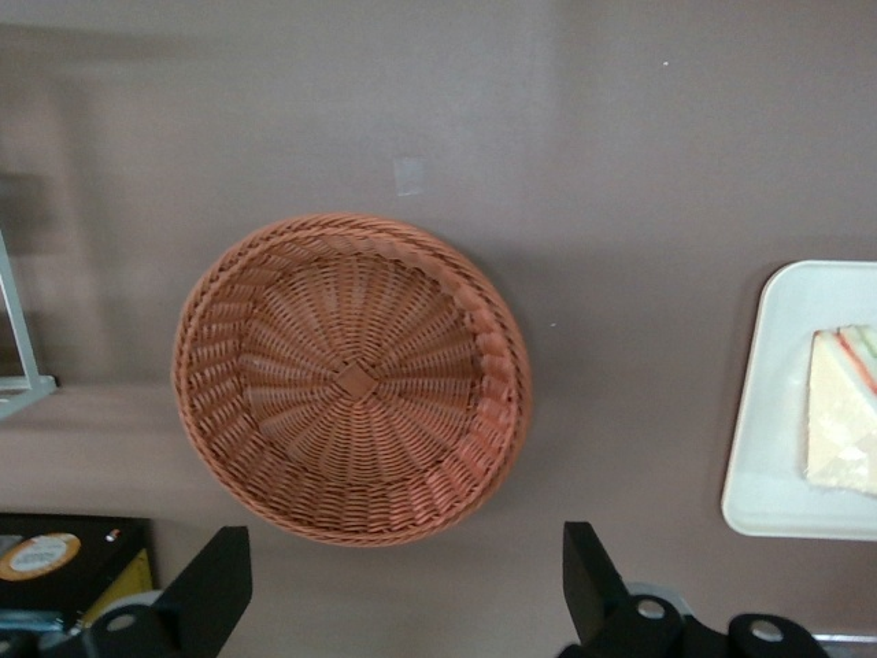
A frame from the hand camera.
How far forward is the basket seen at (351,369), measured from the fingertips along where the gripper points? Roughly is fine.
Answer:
12 in.
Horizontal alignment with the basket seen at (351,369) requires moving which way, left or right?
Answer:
Left.
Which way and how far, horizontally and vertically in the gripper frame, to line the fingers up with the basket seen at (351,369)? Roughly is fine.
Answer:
3 in left and 1 in down.
